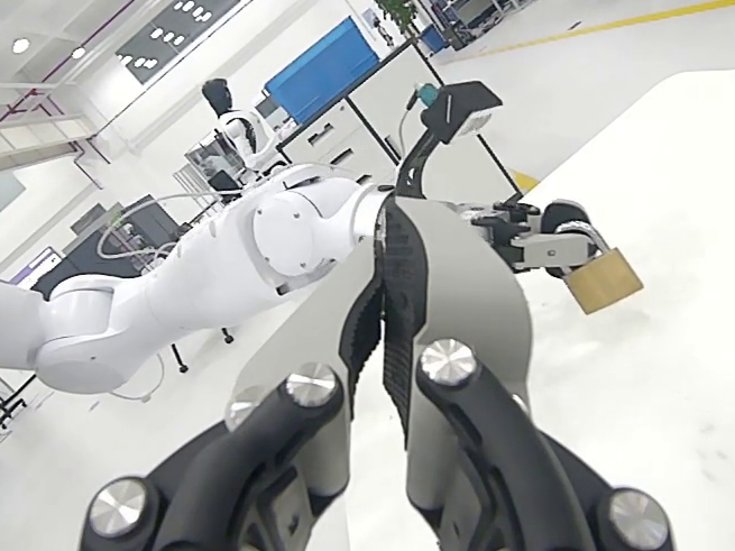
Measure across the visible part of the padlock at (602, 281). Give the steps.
Real size ≈ 4.2 cm
Endpoints: (574, 296), (631, 267)
Apparent size = √((631 - 574)² + (296 - 267)²) = 64 px
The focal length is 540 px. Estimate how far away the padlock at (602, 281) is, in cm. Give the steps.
Distance = focal length · real size / apparent size = 540 · 4.2 / 64 = 35.4 cm
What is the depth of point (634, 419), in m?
0.343
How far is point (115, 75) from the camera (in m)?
5.975
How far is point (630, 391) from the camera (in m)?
0.363
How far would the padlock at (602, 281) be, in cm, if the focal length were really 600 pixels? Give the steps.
Distance = focal length · real size / apparent size = 600 · 4.2 / 64 = 39.4 cm
